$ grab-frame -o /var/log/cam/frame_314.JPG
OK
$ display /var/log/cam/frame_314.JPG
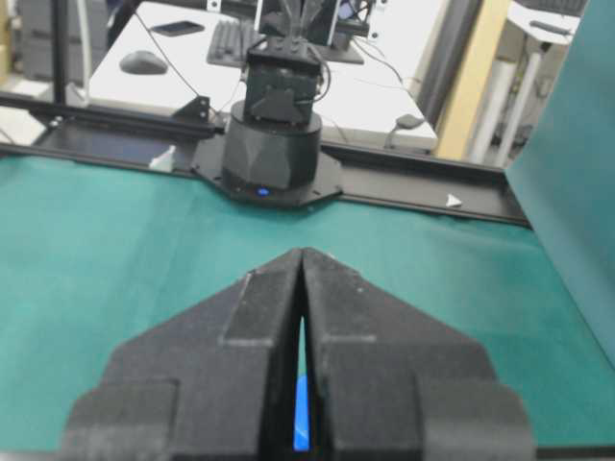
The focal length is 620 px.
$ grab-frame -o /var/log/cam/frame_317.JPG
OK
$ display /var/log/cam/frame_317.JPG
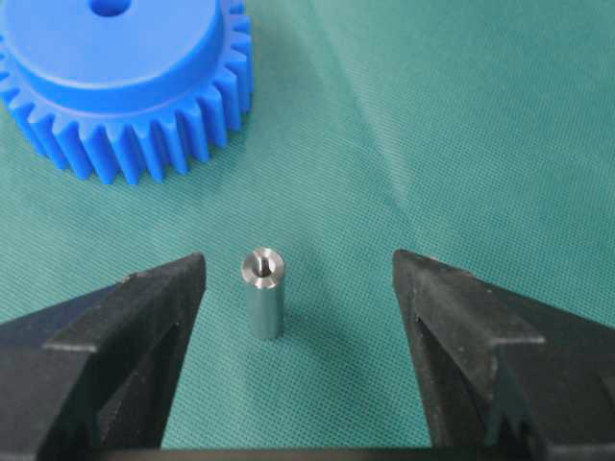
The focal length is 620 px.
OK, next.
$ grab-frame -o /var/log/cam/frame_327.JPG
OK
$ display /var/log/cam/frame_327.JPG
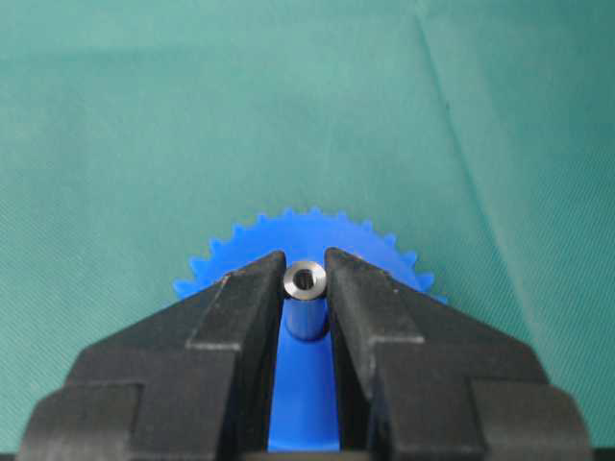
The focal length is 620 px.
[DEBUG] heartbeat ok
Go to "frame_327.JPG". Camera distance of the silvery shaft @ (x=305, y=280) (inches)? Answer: Looking through the camera, the silvery shaft @ (x=305, y=280) is about 6.3 inches away.
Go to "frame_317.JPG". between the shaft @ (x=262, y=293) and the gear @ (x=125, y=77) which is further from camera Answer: Of the shaft @ (x=262, y=293) and the gear @ (x=125, y=77), the more remote from the camera is the gear.
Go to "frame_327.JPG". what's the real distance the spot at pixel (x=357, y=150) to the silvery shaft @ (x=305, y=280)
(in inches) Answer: The estimated distance from the silvery shaft @ (x=305, y=280) to the spot at pixel (x=357, y=150) is 3.8 inches.
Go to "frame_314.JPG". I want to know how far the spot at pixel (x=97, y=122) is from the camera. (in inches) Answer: By my estimate, the spot at pixel (x=97, y=122) is 32.3 inches from the camera.
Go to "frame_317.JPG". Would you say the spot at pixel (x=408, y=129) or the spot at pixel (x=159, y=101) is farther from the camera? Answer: Comparing the spot at pixel (x=408, y=129) with the spot at pixel (x=159, y=101), the object at greater depth is the spot at pixel (x=408, y=129).
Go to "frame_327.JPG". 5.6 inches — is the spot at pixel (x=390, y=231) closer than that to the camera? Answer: nope
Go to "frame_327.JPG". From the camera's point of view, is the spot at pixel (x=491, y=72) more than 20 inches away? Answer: nope
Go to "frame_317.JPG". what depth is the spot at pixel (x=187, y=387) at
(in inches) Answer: The z-distance from the camera to the spot at pixel (x=187, y=387) is 7.3 inches.
